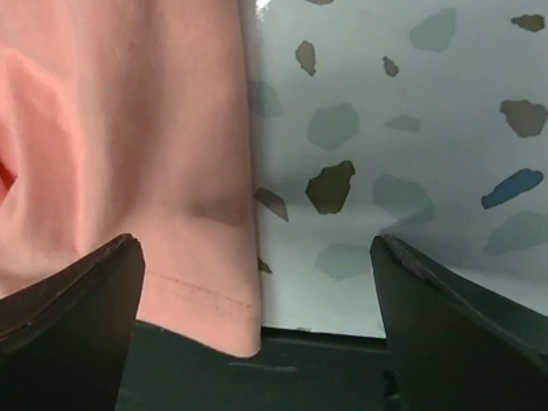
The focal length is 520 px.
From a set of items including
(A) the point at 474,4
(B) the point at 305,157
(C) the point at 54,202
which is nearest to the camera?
(A) the point at 474,4

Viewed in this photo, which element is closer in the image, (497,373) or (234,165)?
(497,373)

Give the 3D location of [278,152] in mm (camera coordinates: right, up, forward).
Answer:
(1, 15, 143)

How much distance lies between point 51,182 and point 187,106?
0.057 metres

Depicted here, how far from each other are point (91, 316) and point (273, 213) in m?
0.069

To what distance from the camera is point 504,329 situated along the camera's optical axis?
0.080m

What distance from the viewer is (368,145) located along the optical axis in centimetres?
13.3

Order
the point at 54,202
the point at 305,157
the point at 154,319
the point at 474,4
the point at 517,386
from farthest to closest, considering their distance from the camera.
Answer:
the point at 154,319 > the point at 54,202 > the point at 305,157 > the point at 474,4 > the point at 517,386

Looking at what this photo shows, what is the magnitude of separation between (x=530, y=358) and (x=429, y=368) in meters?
0.040

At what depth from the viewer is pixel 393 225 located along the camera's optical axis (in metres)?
0.147

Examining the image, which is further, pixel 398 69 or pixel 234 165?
pixel 234 165

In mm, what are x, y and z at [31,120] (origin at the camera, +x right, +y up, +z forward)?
(-76, 27, 158)

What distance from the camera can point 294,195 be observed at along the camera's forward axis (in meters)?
0.151

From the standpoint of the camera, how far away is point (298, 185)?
0.148 m

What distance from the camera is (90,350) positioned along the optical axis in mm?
102

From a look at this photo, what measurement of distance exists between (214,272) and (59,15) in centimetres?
9.1

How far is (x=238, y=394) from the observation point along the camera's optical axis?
8.82 inches

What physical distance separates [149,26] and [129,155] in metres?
0.040

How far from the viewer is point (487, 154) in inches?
4.89

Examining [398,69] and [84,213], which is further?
[84,213]

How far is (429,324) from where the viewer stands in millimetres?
101

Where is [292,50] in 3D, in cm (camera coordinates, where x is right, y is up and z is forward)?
(0.4, 3.8, 12.3)

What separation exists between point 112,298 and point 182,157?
4.9 centimetres
